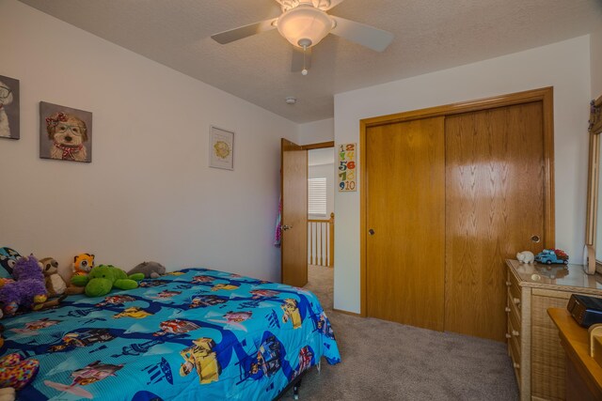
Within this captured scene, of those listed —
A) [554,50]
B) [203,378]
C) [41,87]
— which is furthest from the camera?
[554,50]

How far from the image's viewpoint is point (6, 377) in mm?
855

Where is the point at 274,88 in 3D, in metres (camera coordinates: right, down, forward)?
(-0.29, -1.20, 3.02)

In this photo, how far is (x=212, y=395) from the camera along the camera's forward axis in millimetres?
1162

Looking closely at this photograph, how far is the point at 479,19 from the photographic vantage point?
6.20 feet

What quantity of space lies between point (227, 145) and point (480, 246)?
2.73 metres

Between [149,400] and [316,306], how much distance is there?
1.16 meters

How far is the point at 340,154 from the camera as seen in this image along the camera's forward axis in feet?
10.4

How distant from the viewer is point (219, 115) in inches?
120

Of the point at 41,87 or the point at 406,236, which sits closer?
the point at 41,87

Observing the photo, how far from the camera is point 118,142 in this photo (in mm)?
2197

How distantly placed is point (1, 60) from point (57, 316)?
1550 mm

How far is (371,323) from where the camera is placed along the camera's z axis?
2861mm

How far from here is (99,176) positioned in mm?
2086

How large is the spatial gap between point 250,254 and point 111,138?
6.21 feet

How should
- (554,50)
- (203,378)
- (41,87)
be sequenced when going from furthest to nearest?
1. (554,50)
2. (41,87)
3. (203,378)

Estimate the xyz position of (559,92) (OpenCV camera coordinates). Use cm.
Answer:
(201, -84, 218)

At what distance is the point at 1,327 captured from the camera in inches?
49.4

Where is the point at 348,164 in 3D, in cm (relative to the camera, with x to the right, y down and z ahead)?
(53, -40, 312)

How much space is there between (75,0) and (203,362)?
2.20m

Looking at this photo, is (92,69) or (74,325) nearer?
(74,325)

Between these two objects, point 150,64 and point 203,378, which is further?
point 150,64

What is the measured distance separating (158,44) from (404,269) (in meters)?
2.99
